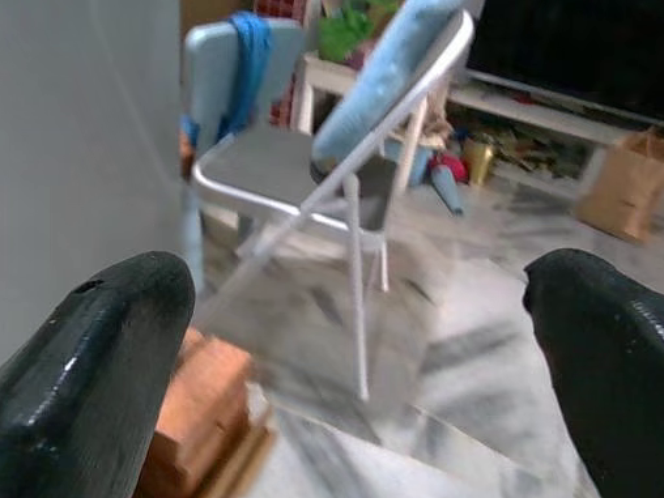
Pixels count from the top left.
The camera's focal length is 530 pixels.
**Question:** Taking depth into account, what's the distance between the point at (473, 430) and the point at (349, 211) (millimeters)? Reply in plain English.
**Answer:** As the crow flies, the point at (473, 430) to the point at (349, 211) is 548 mm.

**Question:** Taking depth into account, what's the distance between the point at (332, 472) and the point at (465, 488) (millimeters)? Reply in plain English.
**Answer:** As the crow flies, the point at (332, 472) to the point at (465, 488) is 247 mm.

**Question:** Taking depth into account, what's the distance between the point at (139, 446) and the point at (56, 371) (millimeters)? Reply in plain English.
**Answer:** As the crow flies, the point at (139, 446) to the point at (56, 371) is 30 mm.

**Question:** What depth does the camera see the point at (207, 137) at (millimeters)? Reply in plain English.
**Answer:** The depth of the point at (207, 137) is 1142 mm.

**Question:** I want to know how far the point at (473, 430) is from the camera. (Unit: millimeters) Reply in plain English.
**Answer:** From the viewpoint of this photo, the point at (473, 430) is 1092 mm away.

